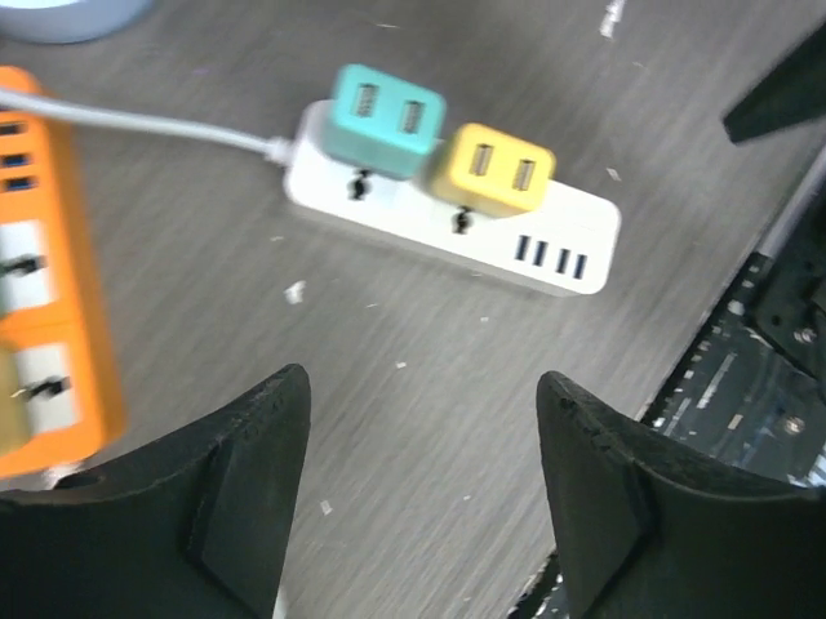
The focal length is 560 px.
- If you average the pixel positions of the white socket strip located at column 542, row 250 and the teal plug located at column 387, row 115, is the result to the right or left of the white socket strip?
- left
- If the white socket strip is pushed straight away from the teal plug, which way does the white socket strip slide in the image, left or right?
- right
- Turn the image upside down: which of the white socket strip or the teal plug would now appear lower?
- the teal plug
